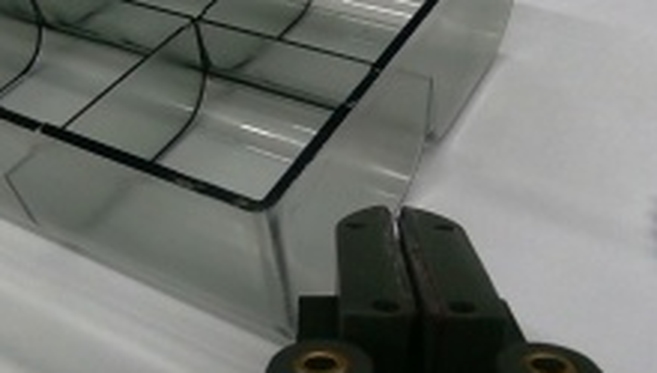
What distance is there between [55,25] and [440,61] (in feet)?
0.394

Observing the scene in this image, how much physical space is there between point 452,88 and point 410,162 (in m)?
0.025

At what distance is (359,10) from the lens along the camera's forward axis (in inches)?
8.17

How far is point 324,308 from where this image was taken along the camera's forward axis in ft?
0.265

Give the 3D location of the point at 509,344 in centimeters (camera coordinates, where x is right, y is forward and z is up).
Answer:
(2.1, 7.2, -1.8)

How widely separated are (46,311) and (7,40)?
0.092 metres

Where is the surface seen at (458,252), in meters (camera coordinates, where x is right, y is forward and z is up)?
(0.017, 0.086, -0.009)

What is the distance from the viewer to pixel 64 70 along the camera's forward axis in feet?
0.629

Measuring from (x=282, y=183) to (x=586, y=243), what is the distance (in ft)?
0.254

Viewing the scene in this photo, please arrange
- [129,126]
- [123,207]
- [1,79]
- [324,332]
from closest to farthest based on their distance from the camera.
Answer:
1. [324,332]
2. [123,207]
3. [129,126]
4. [1,79]

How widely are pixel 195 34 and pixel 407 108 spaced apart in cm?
6.1

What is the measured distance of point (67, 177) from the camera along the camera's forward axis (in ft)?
0.360

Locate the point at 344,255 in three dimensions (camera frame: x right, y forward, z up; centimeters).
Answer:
(0.2, 8.9, -1.0)

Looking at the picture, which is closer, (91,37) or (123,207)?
(123,207)

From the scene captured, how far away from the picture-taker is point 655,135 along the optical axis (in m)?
0.159

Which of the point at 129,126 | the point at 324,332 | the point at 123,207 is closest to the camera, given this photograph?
the point at 324,332

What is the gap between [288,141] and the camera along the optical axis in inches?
6.44

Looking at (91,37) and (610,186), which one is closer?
(610,186)

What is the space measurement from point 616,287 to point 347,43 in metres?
0.105

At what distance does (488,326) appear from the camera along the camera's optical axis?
7.1 centimetres

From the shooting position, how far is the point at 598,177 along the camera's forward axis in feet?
0.490

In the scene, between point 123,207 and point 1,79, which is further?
point 1,79

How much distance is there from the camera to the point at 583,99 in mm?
170
